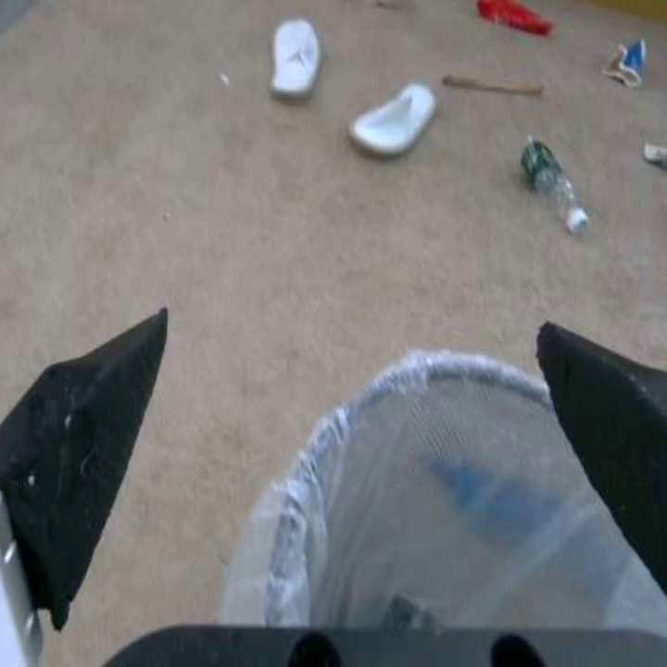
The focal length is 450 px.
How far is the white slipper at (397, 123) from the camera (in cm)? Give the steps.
Actual span: about 9.2 cm
Opposite edges: (384, 104), (411, 144)
Span in the image = sqrt((411 - 384)^2 + (144 - 104)^2) = 48 px
Depth = focal length * actual span / span in the image = 450 * 9.2 / 48 = 86.2 cm
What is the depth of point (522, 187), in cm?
88.3
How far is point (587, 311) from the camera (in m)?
0.724
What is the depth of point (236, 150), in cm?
83.1
